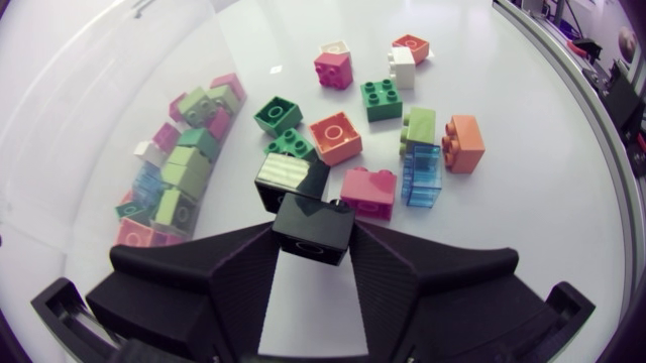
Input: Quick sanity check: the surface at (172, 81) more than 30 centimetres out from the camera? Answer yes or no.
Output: No
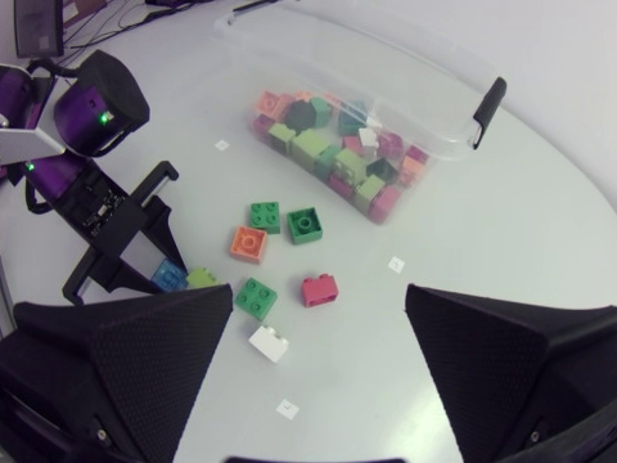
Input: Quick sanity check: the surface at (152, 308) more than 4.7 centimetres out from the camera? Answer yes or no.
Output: Yes
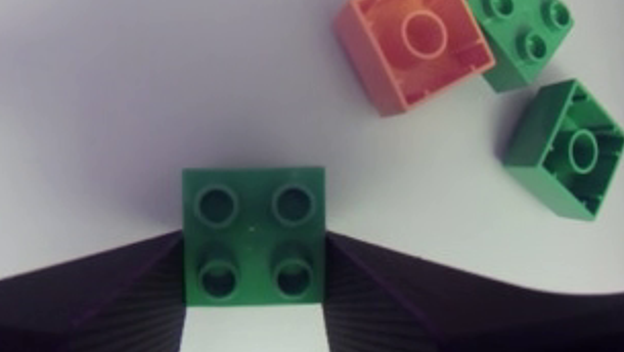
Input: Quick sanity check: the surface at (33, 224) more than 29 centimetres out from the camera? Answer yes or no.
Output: No
